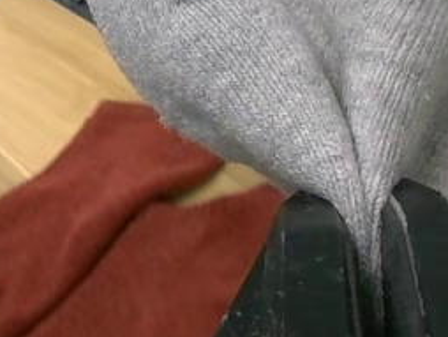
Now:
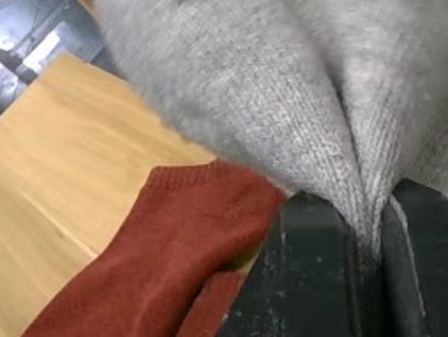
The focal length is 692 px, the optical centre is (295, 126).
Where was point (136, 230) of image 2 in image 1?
[76, 156]
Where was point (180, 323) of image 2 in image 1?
[111, 246]
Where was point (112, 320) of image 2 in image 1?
[40, 236]
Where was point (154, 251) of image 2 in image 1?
[92, 177]
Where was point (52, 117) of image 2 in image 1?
out of view
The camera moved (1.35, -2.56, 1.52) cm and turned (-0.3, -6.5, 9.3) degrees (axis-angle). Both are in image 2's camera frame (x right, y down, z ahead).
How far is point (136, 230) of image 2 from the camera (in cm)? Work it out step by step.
In image 1: (76, 156)
Lens distortion: small
Corrected for the turn = (76, 156) rotated by (0.3, 6.5, -9.3) degrees = (167, 179)
Parallax in y = 179 - 230 = -51 px
Pixels from centre = 179 - 126 = 53 px
Depth = (focal length * move down - pixels from centre * move ahead) / parallax = (692 * (-2.56) - 53 * 1.52) / (-51) = (-1771.52 - 80.56) / (-51) = -1852.08 / (-51) = 36.3 cm
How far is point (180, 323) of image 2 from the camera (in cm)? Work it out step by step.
In image 1: (111, 246)
Lens distortion: small
Corrected for the turn = (111, 246) rotated by (0.3, 6.5, -9.3) degrees = (214, 261)
Parallax in y = 261 - 323 = -62 px
Pixels from centre = 261 - 126 = 135 px
Depth = (focal length * move down - pixels from centre * move ahead) / parallax = (692 * (-2.56) - 135 * 1.52) / (-62) = (-1771.52 - 205.2) / (-62) = -1976.72 / (-62) = 31.9 cm
